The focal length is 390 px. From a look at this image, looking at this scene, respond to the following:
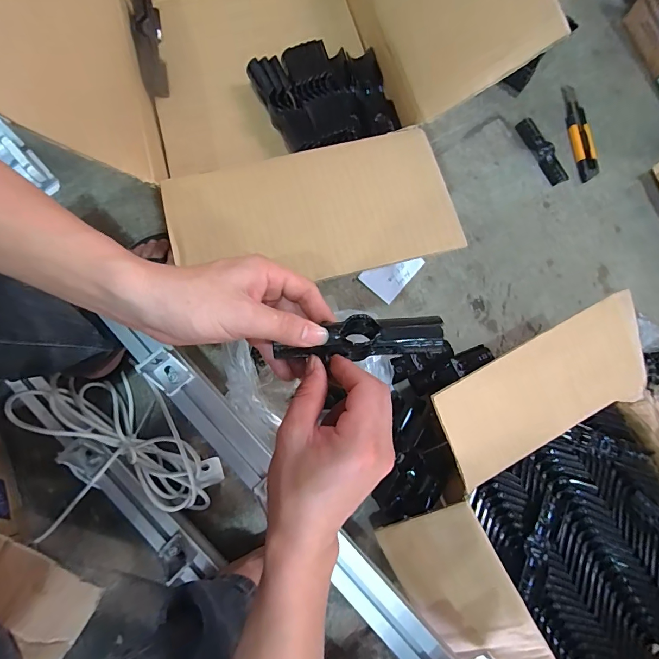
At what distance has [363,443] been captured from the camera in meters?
0.235

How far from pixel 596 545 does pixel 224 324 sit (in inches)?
22.05

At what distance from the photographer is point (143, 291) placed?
246mm

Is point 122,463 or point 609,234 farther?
point 609,234

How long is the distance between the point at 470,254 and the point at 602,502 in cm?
40.3

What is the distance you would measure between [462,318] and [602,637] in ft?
1.450

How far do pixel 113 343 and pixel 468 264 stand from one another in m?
0.544

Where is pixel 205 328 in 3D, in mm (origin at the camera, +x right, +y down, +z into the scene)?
(-80, -1, 252)

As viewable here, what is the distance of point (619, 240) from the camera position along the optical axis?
0.678m

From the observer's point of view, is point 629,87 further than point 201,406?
Yes

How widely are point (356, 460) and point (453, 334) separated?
439 mm

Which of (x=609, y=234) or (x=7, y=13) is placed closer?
(x=7, y=13)

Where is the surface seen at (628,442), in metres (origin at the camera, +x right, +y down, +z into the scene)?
(0.403, 0.152, 0.528)

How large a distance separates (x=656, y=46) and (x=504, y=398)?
2.576ft

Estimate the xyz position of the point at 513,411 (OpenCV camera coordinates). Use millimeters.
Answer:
(208, 93, 444)

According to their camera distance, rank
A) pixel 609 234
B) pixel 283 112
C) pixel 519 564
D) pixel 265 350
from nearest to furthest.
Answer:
pixel 265 350 < pixel 283 112 < pixel 519 564 < pixel 609 234

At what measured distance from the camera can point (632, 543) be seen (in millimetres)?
506

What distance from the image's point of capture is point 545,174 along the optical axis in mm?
700

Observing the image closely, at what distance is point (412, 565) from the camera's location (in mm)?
486

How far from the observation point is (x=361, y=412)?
0.242 meters

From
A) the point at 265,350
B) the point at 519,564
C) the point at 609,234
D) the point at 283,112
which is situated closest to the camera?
the point at 265,350

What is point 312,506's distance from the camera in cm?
24.3

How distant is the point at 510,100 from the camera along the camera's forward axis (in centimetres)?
73.1
